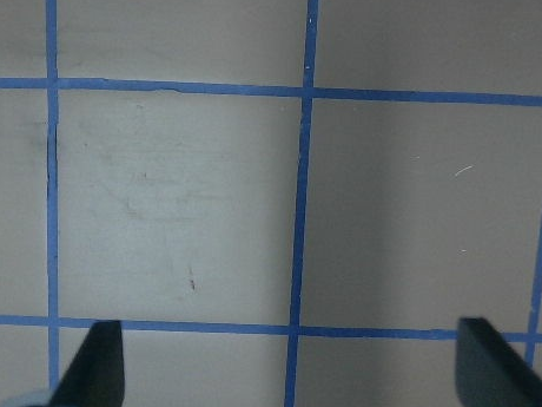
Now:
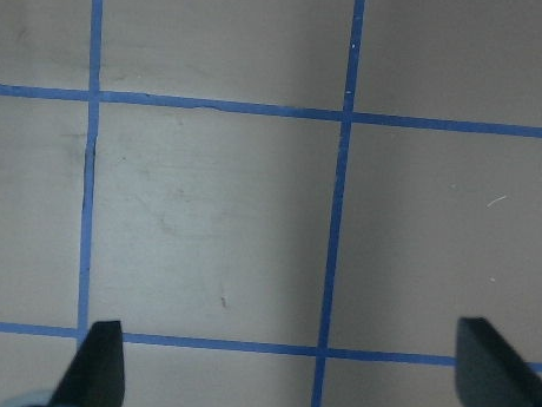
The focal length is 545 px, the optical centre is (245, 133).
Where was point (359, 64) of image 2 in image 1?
[317, 39]
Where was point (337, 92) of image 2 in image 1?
[296, 68]
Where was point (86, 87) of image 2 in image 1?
[44, 75]
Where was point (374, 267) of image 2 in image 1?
[342, 243]
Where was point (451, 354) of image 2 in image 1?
[425, 328]
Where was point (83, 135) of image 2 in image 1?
[43, 123]
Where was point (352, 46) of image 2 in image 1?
[309, 21]
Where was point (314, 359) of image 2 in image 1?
[286, 337]
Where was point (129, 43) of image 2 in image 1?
[84, 28]
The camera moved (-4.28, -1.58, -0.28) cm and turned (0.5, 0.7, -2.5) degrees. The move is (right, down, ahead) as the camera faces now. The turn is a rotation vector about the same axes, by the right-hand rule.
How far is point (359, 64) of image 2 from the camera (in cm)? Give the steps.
In image 1: (317, 39)
Lens distortion: small
Without the rotation = (317, 39) rotated by (-0.5, -0.7, 2.5) degrees = (314, 47)
Parallax in x = 314 - 359 = -45 px
Pixels from centre = 314 - 245 = 69 px
Depth = (focal length * move right - pixels from centre * move ahead) / parallax = (545 * (-4.28) - 69 * (-0.28)) / (-45) = (-2332.6 - (-19.32)) / (-45) = -2313.28 / (-45) = 51.4 cm
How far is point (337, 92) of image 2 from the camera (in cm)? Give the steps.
In image 1: (296, 68)
Lens distortion: small
Without the rotation = (296, 68) rotated by (-0.5, -0.7, 2.5) degrees = (292, 75)
Parallax in x = 292 - 337 = -45 px
Pixels from centre = 292 - 245 = 47 px
Depth = (focal length * move right - pixels from centre * move ahead) / parallax = (545 * (-4.28) - 47 * (-0.28)) / (-45) = (-2332.6 - (-13.16)) / (-45) = -2319.44 / (-45) = 51.5 cm
